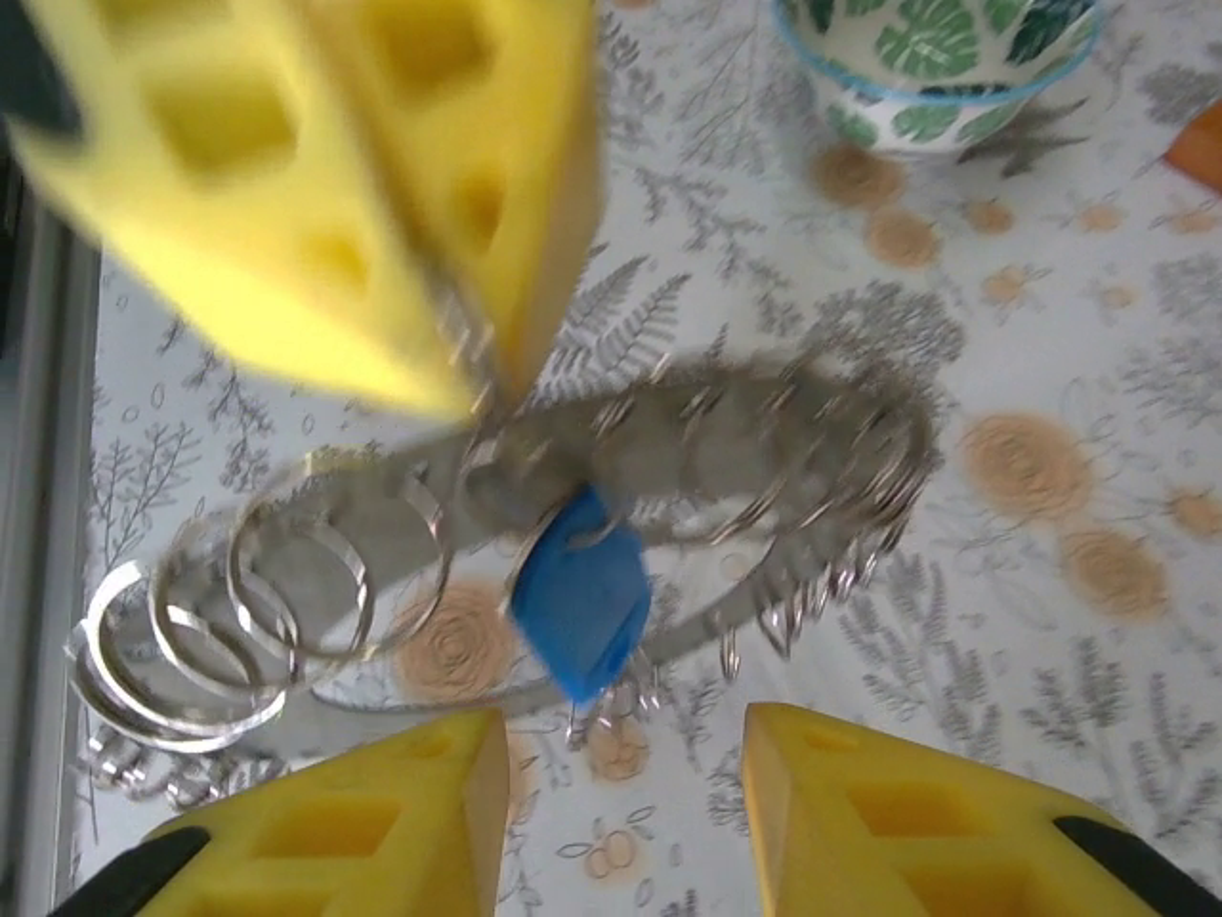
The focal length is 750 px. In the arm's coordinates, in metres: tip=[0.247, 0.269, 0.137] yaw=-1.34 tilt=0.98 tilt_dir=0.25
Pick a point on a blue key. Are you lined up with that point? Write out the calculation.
Blue key: pixel (583, 593)
Spot straight below the gripper: (635, 827)
Error right in the image ≈ -0.005 m
Error up in the image ≈ 0.017 m
Image right, in the arm's axes = (cos(yaw), sin(yaw)) = (cos(-1.34), sin(-1.34)) = (0.229, -0.973)
Image up, in the arm's axes = (-sin(yaw), cos(yaw)) = (0.973, 0.229)
Move = error right × image right + error up × image up = -0.005 × (0.229, -0.973) + 0.017 × (0.973, 0.229) = (0.015, 0.009) m
New position = tip + move = (0.247, 0.269) + (0.015, 0.009) = (0.262, 0.278) m
Length of the move = √(0.015² + 0.009²) = 0.017 m
Lined up (within 0.02 m)? 0.017 < 0.02, so yes
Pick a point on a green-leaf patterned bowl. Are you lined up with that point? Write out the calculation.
Green-leaf patterned bowl: pixel (913, 77)
Spot straight below the gripper: (635, 827)
Error right in the image ≈ 0.133 m
Error up in the image ≈ 0.300 m
Image right, in the arm's axes = (cos(yaw), sin(yaw)) = (cos(-1.34), sin(-1.34)) = (0.229, -0.973)
Image up, in the arm's axes = (-sin(yaw), cos(yaw)) = (0.973, 0.229)
Move = error right × image right + error up × image up = 0.133 × (0.229, -0.973) + 0.300 × (0.973, 0.229) = (0.322, -0.061) m
New position = tip + move = (0.247, 0.269) + (0.322, -0.061) = (0.569, 0.208) m
Length of the move = √(0.322² + (-0.061)²) = 0.328 m
Lined up (within 0.02 m)? 0.328 ≥ 0.02, so no
